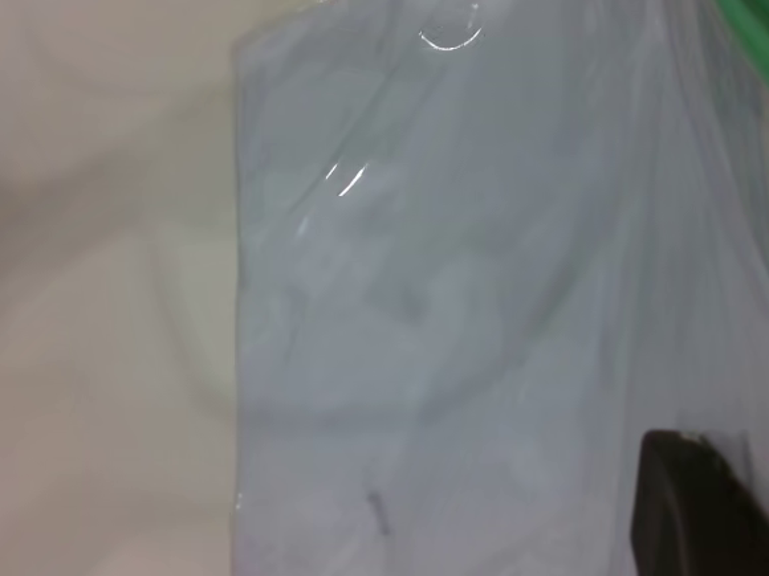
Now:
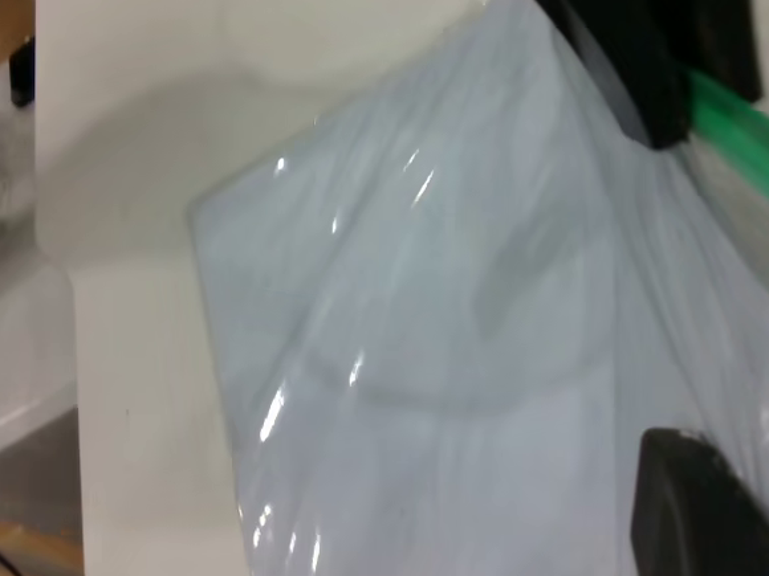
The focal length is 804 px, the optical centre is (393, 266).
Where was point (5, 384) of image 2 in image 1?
out of view
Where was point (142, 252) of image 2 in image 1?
out of view
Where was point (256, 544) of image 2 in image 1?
out of view
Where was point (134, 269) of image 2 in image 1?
out of view
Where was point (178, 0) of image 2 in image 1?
out of view
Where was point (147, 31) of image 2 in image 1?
out of view
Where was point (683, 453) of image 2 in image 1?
on the gripper
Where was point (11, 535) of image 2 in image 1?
out of view
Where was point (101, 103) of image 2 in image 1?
out of view
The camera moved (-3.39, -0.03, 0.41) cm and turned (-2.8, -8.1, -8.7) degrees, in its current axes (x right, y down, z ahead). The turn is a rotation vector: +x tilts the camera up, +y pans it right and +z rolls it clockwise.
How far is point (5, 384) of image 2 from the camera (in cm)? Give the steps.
Same point in image 1: out of view, so can't triangulate
Depth by eye ≈ 100.8 cm
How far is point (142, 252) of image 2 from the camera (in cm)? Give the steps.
Same point in image 1: out of view, so can't triangulate
Depth by eye ≈ 40.4 cm
